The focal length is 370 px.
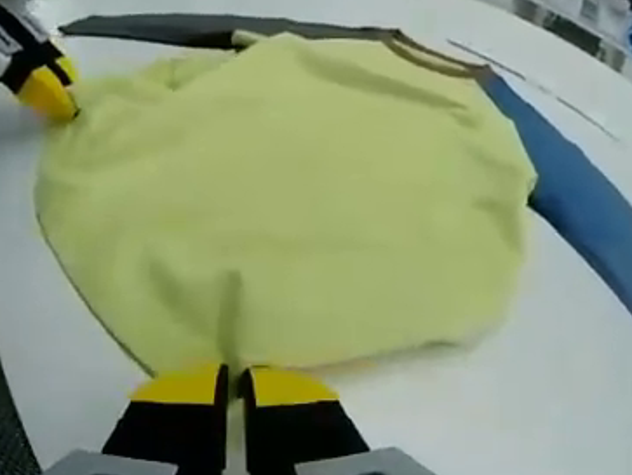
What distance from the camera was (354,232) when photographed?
0.584 ft

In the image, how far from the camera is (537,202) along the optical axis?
0.723ft

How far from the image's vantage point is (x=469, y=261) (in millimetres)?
175

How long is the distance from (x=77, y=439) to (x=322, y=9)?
0.577 meters

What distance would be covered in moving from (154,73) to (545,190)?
0.320 meters

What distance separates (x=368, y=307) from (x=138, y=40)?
0.399 m

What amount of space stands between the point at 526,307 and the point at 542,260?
0.132 ft

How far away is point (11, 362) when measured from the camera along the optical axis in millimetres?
111

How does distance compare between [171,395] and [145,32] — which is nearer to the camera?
[171,395]

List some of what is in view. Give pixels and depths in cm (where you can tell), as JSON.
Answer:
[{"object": "dark grey strip", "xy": [173, 30], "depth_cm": 36.8}, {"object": "white table", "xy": [556, 430]}, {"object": "blue strip", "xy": [625, 239]}, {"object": "yellow garment", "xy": [286, 195], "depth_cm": 19.0}]

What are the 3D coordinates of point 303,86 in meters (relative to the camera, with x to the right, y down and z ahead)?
(-0.006, -0.114, 0.264)

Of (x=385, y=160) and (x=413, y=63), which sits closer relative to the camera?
(x=385, y=160)

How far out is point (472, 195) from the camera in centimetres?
20.8

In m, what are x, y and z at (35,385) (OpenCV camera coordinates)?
(-0.108, 0.064, 0.108)

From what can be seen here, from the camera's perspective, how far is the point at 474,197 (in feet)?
0.678

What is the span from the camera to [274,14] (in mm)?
443

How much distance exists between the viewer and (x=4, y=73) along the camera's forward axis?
0.556 ft

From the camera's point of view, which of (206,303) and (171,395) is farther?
(206,303)
